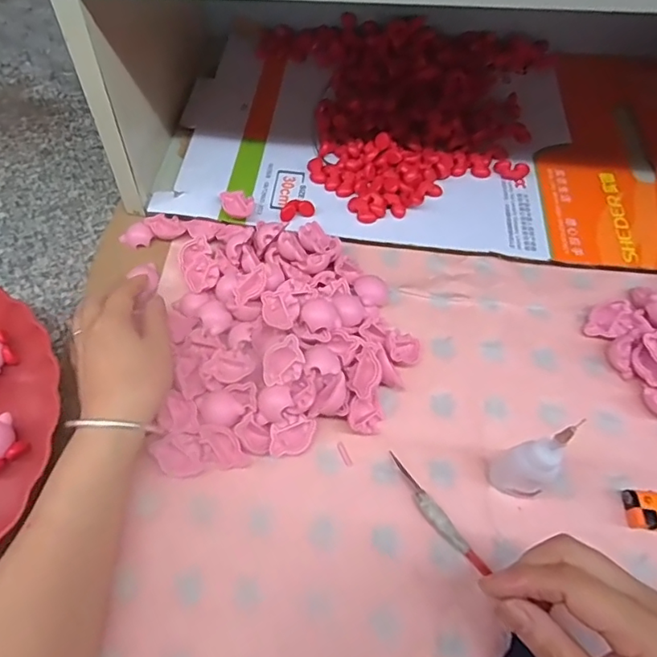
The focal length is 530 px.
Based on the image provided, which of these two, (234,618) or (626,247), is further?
(626,247)

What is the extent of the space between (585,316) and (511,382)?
8.8 centimetres

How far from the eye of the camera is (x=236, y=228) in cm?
45.7

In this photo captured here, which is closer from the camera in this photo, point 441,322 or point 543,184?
point 441,322

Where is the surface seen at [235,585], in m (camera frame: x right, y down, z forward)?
(-0.061, 0.158, 0.350)

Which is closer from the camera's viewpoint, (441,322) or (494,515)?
(494,515)

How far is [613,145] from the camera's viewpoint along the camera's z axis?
54.5 cm

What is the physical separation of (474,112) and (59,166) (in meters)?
0.435

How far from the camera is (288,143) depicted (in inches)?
20.47

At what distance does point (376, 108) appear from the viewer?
51.6cm

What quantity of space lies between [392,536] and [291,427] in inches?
3.68

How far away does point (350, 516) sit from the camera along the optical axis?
14.72 inches

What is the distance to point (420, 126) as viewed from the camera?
508 millimetres

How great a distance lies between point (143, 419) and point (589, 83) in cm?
56.2

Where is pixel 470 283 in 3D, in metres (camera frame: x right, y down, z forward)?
(0.116, -0.041, 0.465)

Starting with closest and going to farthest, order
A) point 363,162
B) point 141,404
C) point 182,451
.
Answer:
point 141,404 < point 182,451 < point 363,162

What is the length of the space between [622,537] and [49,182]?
0.558 meters

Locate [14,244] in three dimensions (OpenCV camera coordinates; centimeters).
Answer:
(-29.8, -7.9, 46.3)

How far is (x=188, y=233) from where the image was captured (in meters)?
0.457

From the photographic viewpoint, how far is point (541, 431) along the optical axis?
0.414m

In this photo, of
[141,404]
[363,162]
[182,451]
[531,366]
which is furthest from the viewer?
[363,162]

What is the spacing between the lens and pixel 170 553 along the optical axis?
0.353 m

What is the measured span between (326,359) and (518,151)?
303 millimetres
